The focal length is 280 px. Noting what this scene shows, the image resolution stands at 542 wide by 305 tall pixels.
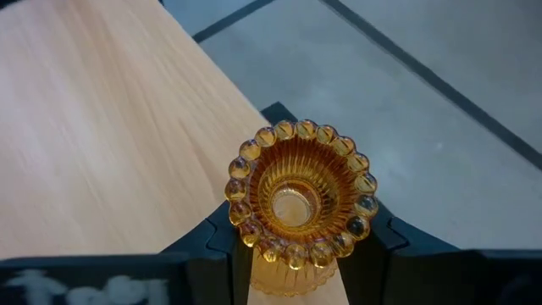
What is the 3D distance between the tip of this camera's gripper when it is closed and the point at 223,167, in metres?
0.081

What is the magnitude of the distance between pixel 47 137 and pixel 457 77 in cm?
170.8

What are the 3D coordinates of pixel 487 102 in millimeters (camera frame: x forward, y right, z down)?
(1346, 1079, -253)

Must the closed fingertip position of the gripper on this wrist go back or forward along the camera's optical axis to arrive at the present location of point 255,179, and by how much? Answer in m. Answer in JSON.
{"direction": "back", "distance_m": 0.025}

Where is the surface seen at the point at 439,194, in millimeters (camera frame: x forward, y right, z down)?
(1167, 729, 177)

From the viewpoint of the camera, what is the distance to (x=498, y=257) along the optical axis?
0.119 feet

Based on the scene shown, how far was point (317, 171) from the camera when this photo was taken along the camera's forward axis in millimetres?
89

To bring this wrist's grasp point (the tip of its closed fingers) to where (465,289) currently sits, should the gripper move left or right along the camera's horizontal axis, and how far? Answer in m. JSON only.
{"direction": "right", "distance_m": 0.019}

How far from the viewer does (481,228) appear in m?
1.106

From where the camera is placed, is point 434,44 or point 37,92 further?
point 434,44

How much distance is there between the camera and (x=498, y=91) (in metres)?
1.369

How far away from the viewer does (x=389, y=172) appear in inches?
47.67

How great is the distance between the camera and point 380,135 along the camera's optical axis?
1.284 meters

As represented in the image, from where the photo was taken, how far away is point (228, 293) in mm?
62

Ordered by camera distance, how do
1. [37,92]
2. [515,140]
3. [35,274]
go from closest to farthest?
[35,274], [37,92], [515,140]

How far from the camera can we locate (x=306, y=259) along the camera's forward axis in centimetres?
7.3

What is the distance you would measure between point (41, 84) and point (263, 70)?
4.287 ft

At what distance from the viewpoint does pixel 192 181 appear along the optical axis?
0.576ft

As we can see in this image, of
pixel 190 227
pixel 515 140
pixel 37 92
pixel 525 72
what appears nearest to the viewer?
pixel 190 227

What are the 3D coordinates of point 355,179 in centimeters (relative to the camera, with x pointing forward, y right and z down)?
(7.9, 2.5, 0.8)

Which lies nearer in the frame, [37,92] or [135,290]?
[135,290]

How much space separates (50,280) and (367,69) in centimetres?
157.9

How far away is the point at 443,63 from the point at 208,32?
4.269 ft

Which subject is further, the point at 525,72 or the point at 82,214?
the point at 525,72

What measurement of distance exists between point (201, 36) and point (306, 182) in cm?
166.6

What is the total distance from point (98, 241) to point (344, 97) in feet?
4.390

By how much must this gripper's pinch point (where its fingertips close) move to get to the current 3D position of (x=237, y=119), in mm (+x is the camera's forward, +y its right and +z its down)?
(83, -33, -42)
